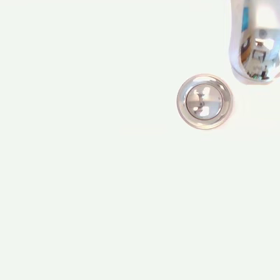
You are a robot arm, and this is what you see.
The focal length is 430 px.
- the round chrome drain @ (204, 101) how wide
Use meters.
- Probably around 0.058 m.
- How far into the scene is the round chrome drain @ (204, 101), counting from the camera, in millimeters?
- Its depth is about 452 mm.
